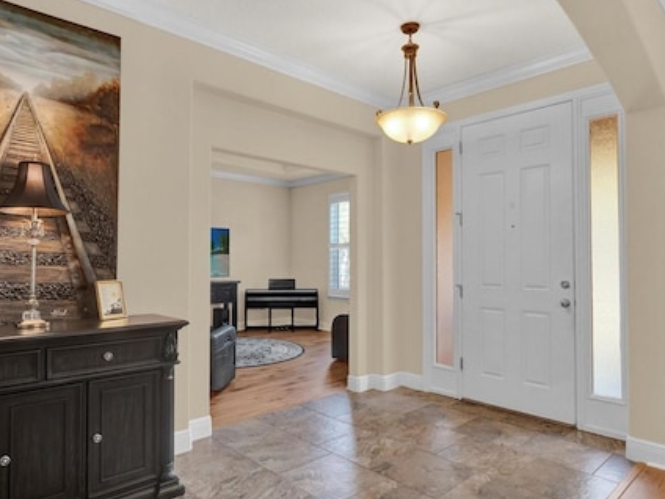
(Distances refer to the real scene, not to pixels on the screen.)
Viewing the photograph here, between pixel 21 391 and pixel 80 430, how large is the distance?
1.18 feet

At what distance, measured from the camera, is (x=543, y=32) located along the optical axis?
3.58m

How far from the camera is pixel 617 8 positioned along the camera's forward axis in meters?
2.40

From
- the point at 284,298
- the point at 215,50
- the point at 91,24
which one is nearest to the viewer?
the point at 91,24

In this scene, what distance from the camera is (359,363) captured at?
4955 mm

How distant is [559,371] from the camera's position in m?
4.04

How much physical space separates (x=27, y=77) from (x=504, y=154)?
364cm

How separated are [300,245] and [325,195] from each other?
1.19 meters

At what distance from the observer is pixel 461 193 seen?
4.64 meters

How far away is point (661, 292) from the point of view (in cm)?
324

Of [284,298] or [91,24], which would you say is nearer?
[91,24]

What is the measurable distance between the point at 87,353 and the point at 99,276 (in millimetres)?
622

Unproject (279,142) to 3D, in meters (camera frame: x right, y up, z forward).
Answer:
(-0.46, 0.94, 4.25)

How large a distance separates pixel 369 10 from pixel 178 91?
4.57ft

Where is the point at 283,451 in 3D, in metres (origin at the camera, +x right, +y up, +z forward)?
(-0.35, -1.40, 3.38)

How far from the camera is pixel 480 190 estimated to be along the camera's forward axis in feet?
14.8

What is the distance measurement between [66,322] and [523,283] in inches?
137

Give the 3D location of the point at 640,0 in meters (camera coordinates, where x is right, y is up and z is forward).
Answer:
(1.62, 1.31, 2.66)

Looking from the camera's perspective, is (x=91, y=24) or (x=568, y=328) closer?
(x=91, y=24)

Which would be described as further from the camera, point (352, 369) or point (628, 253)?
point (352, 369)

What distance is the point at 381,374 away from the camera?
197 inches

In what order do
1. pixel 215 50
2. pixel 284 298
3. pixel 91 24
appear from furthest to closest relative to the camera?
pixel 284 298 → pixel 215 50 → pixel 91 24

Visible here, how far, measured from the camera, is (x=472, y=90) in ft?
14.9
